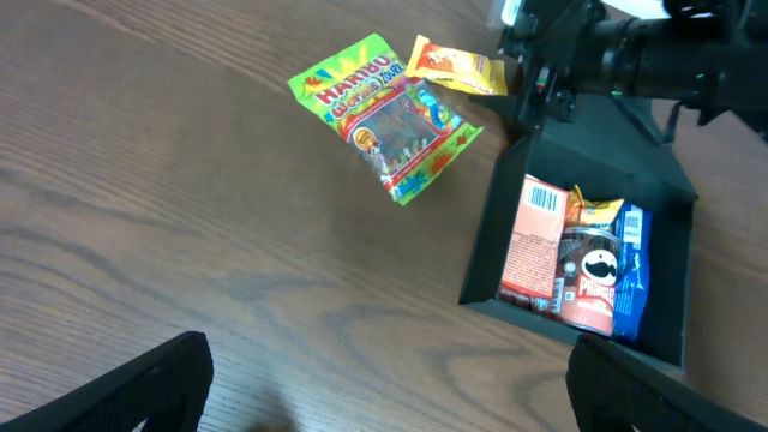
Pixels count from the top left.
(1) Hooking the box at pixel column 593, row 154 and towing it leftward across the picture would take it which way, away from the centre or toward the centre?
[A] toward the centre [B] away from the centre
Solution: A
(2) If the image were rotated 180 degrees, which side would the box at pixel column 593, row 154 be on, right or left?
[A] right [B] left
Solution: B
